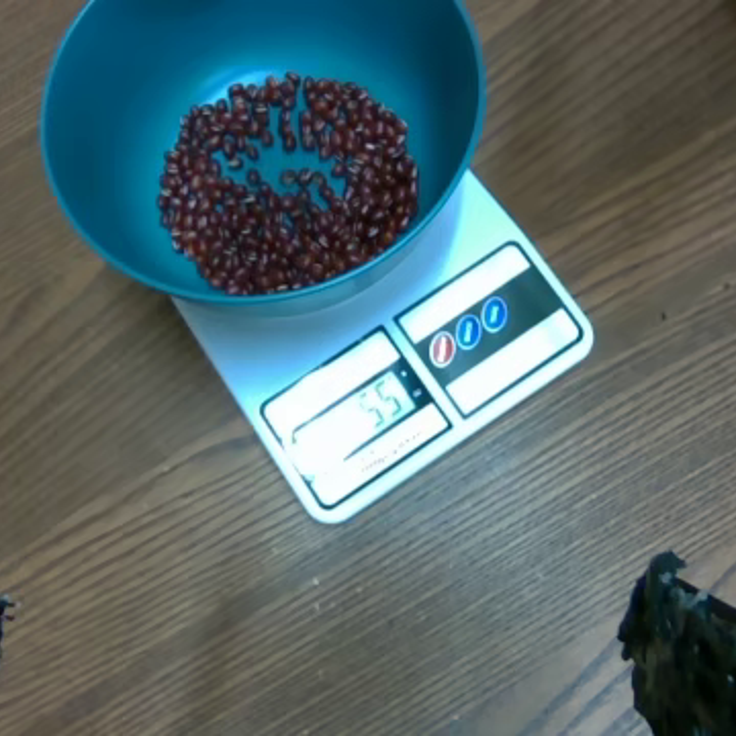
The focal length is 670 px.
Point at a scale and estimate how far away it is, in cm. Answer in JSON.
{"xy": [371, 379], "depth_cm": 29.8}
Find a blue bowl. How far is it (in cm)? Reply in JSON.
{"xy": [152, 58], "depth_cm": 29.1}
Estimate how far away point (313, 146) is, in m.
0.307
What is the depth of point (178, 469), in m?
0.317
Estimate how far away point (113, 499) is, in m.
0.316
